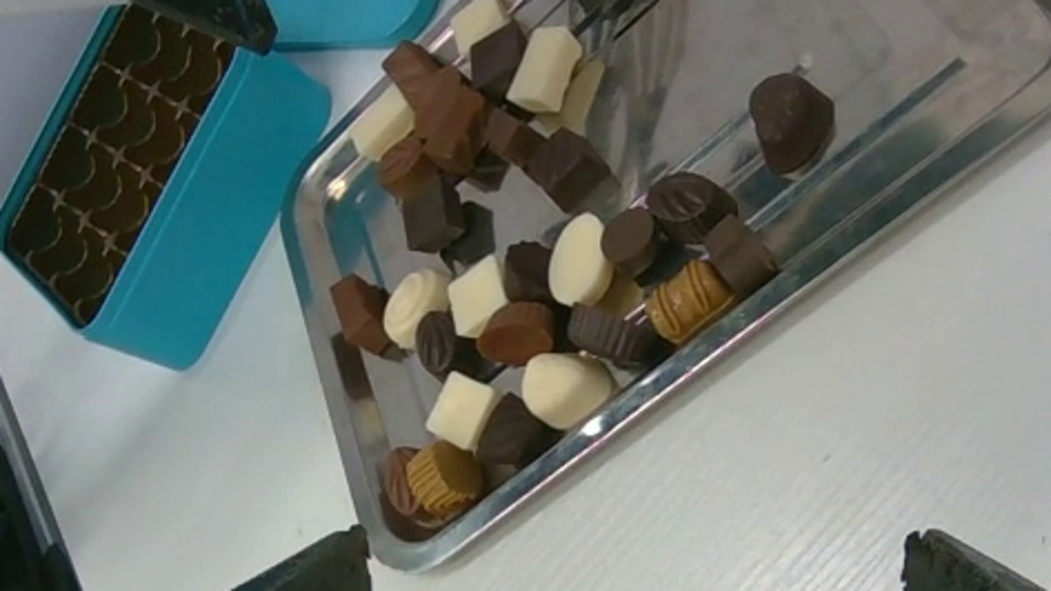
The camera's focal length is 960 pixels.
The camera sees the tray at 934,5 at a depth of 14 inches.
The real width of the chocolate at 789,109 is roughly 1 inch.
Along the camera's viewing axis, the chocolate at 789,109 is 14 inches out.
